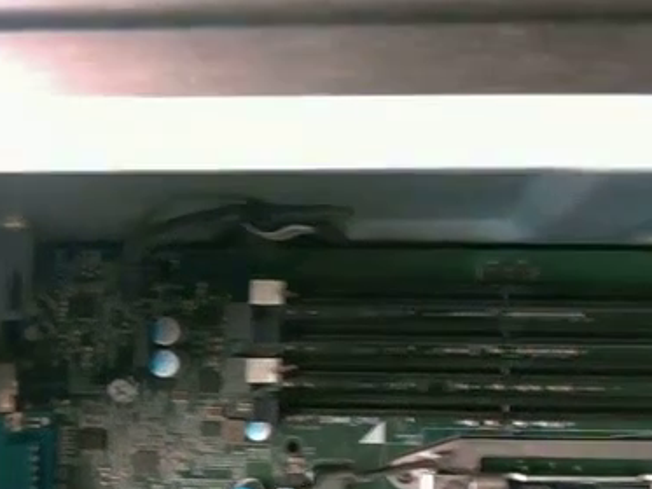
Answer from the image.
Looking through the camera, point (240, 411) is about 198 mm away.
Looking through the camera, point (534, 486) is about 177 mm away.
Looking through the camera, point (401, 351) is about 191 mm away.
